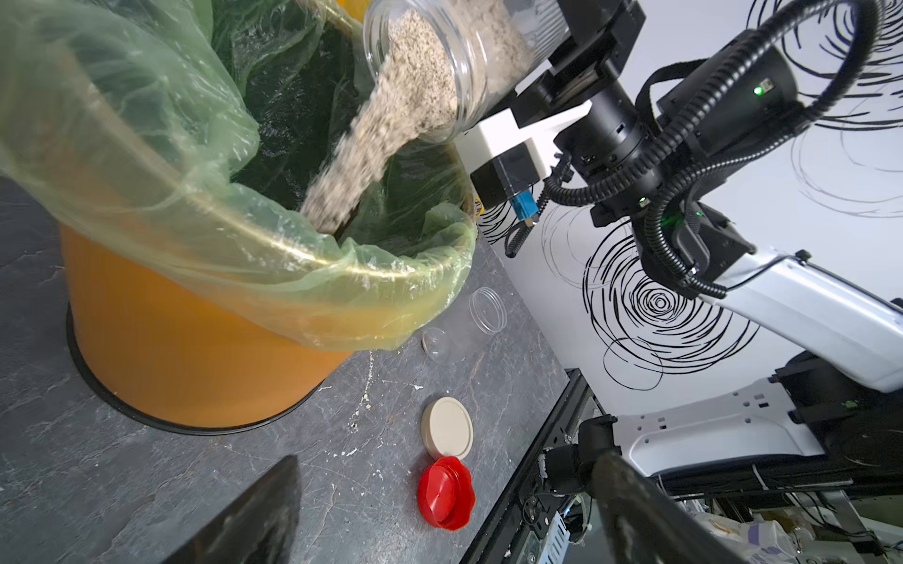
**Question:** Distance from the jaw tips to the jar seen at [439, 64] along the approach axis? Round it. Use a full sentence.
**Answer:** Only counting the approach direction, the jar seen at [439, 64] is forward of the fingertip plane by 13 cm.

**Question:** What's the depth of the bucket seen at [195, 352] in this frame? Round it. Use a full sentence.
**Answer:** Looking through the camera, the bucket seen at [195, 352] is about 18 cm away.

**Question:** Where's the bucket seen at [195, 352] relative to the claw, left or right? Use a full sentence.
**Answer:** The side of the gripper that the bucket seen at [195, 352] is on is the left.

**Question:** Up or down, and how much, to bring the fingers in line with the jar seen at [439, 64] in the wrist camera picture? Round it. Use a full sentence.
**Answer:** In tool coordinates, the vertical delta from the gripper's pointing axis to the jar seen at [439, 64] is 11 cm up.

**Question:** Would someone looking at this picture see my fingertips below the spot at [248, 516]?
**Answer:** No.

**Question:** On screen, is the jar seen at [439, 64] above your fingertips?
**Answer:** Yes.

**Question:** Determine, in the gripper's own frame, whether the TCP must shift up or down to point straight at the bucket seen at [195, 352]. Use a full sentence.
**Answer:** In the gripper's frame, pointing straight at the bucket seen at [195, 352] requires the gripper to move down.

